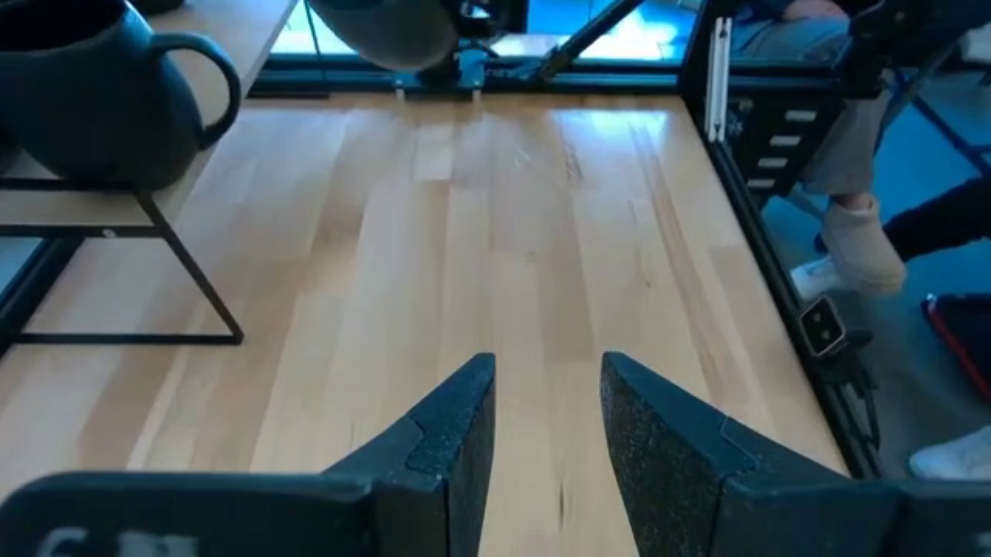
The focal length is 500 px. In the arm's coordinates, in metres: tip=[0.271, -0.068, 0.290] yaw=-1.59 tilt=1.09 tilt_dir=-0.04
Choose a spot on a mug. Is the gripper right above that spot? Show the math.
Mug: pixel (98, 102)
Where the gripper would land: below the picture
Error right in the picture ≈ -0.246 m
Error up in the picture ≈ 0.215 m
Picture right, in the arm's axes = (cos(yaw), sin(yaw)) = (cos(-1.59), sin(-1.59)) = (-0.019, -1.000)
Picture up, in the arm's axes = (-sin(yaw), cos(yaw)) = (1.000, -0.019)
Move = error right × picture right + error up × picture up = -0.246 × (-0.019, -1.000) + 0.215 × (1.000, -0.019) = (0.220, 0.242) m
New position = tip + move = (0.271, -0.068) + (0.220, 0.242) = (0.491, 0.174) m
Length of the move = √(0.220² + 0.242²) = 0.327 m
Lined up (within 0.02 m)? 0.327 ≥ 0.02, so no
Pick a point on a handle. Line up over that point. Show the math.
Handle: pixel (166, 41)
Where the gripper would land: below the picture
Error right in the picture ≈ -0.221 m
Error up in the picture ≈ 0.265 m
Picture right, in the arm's axes = (cos(yaw), sin(yaw)) = (cos(-1.59), sin(-1.59)) = (-0.019, -1.000)
Picture up, in the arm's axes = (-sin(yaw), cos(yaw)) = (1.000, -0.019)
Move = error right × picture right + error up × picture up = -0.221 × (-0.019, -1.000) + 0.265 × (1.000, -0.019) = (0.269, 0.216) m
New position = tip + move = (0.271, -0.068) + (0.269, 0.216) = (0.540, 0.148) m
Length of the move = √(0.269² + 0.216²) = 0.345 m
Lined up already (within 0.02 m)? 0.345 ≥ 0.02, so no
